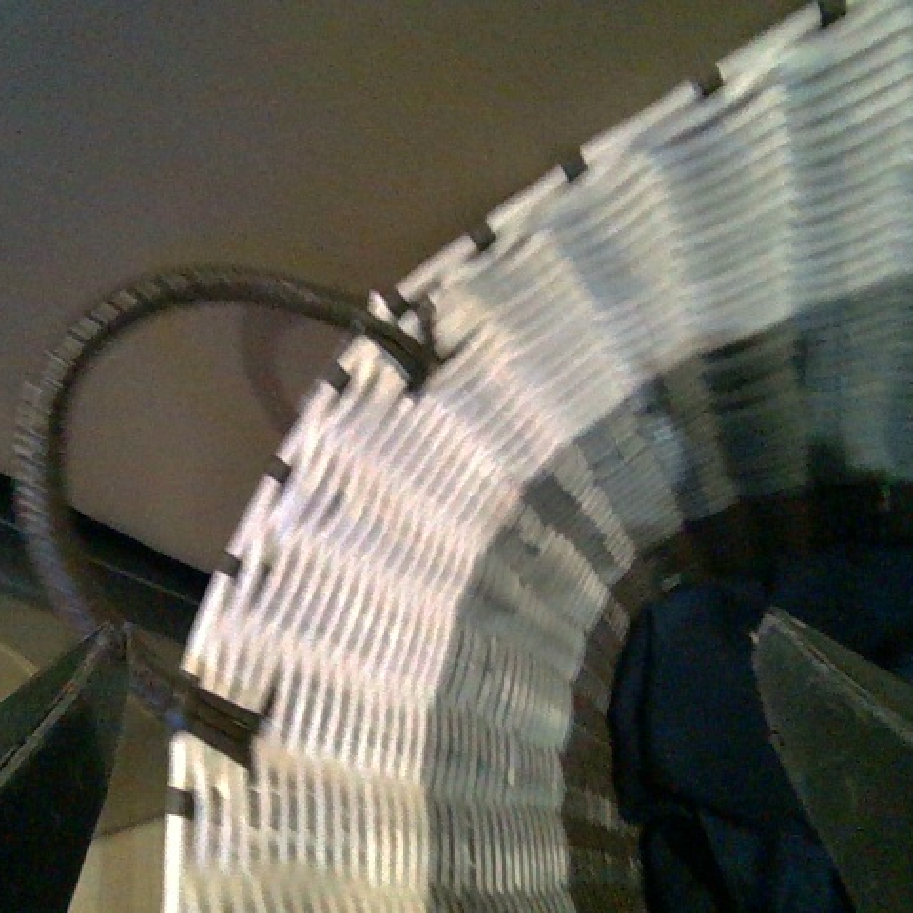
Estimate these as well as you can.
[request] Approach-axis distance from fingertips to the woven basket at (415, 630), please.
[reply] Estimated 6.0 inches.
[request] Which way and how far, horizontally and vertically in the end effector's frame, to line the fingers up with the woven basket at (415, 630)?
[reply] The gripper should go 0.6 inches right and 5.4 inches down.
